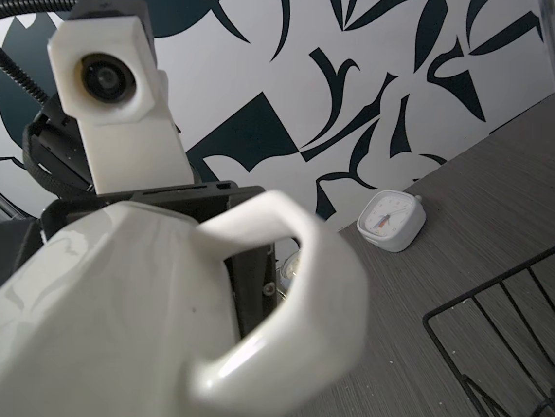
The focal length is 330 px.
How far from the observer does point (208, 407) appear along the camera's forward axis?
2.53 inches

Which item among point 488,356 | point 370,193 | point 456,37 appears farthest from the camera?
point 370,193

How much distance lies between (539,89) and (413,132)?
239 mm

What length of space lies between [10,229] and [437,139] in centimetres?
73.0

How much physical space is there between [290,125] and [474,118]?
365 mm

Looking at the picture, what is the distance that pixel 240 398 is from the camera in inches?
2.54

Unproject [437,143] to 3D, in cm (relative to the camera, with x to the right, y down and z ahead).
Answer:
(31.8, -12.4, 70.4)

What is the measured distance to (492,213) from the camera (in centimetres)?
51.6

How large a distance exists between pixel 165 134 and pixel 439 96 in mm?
648

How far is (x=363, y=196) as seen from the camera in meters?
0.73

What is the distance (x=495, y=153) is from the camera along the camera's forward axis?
1.939 feet

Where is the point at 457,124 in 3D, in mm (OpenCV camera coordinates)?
(350, -157, 689)

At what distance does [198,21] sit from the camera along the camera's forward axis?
0.53 metres

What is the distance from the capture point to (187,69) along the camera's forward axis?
555mm

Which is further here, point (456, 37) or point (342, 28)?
point (456, 37)

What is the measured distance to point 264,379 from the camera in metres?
0.06

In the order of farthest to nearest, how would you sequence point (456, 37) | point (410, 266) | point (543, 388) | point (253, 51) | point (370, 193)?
point (370, 193)
point (456, 37)
point (253, 51)
point (410, 266)
point (543, 388)

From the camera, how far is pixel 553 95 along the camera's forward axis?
24.00 inches

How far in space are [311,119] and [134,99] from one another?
547 millimetres

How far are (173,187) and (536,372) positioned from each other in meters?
0.41

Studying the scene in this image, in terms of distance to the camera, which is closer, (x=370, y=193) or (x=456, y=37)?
(x=456, y=37)

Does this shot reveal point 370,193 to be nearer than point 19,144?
No

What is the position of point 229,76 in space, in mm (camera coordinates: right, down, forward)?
(-91, -222, 573)
